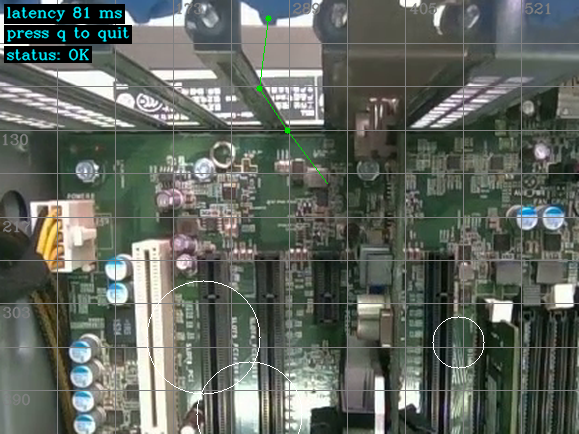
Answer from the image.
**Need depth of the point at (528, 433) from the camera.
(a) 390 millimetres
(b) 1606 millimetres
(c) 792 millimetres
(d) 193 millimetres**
d

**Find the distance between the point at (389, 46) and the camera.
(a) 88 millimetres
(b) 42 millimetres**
a

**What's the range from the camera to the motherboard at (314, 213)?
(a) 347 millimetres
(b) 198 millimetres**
b

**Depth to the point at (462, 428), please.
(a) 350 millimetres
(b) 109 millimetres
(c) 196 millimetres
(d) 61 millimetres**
c

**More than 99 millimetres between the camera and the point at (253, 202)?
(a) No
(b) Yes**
b

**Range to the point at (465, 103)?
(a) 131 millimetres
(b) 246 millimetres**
a

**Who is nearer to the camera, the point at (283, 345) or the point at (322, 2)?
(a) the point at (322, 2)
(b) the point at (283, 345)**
a

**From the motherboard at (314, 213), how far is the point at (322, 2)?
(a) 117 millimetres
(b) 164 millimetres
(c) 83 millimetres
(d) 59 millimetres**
a

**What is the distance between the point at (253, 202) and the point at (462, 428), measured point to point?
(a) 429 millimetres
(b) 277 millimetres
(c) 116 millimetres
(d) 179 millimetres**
c

